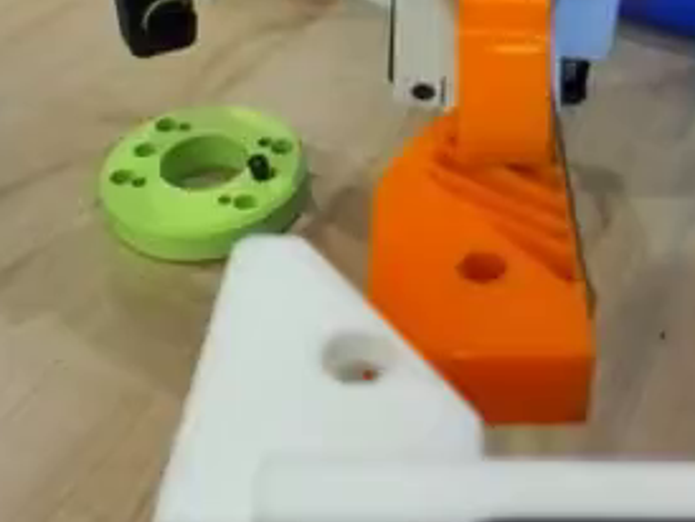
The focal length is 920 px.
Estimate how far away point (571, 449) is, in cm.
32.5
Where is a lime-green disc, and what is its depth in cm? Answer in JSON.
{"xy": [206, 176], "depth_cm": 42.7}
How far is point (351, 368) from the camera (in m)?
0.136
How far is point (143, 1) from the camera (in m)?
0.342
